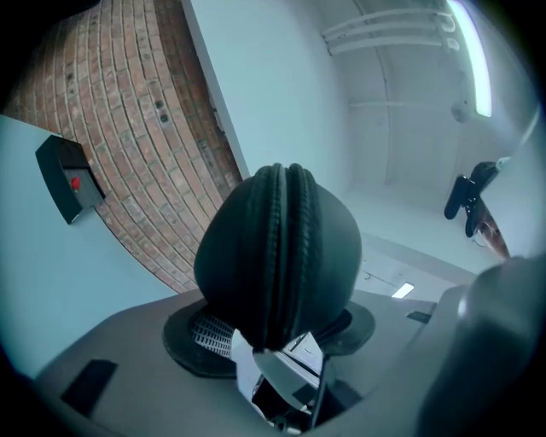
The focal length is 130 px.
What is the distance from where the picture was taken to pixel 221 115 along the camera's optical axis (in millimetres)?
496

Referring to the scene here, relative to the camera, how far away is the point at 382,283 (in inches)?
88.23

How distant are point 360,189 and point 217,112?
1.988 meters

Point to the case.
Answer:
(277, 248)

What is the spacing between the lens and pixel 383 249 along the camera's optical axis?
1.001m

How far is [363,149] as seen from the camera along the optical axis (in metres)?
1.514

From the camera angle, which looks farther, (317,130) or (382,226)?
(382,226)

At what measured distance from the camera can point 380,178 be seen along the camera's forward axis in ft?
5.104

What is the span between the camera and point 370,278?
2.439m

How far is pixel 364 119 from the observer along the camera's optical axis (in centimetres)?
125.1

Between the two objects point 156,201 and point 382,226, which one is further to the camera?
point 382,226

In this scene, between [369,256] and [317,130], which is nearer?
[317,130]

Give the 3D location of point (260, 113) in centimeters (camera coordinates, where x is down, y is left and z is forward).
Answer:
(-55.4, 5.0, 56.4)

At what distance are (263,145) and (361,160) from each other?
180.3 centimetres

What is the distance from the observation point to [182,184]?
1.696 feet

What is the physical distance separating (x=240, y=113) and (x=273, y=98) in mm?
271

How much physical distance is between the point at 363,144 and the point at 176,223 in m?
2.302

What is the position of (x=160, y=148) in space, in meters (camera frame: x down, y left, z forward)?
(-0.301, 0.466, 0.409)
